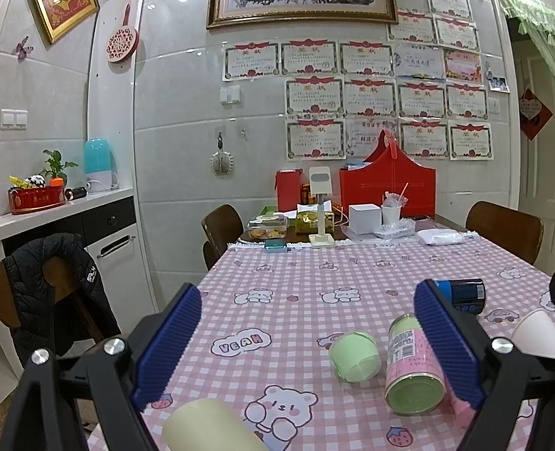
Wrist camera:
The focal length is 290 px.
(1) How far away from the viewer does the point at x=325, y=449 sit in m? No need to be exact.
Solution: roughly 0.2 meters
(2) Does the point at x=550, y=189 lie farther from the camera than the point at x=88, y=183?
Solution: yes
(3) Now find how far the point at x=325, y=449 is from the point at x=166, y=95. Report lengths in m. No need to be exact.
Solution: roughly 1.6 meters
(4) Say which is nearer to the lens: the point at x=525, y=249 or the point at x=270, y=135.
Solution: the point at x=525, y=249
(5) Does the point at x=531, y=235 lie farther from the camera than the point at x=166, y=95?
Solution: no
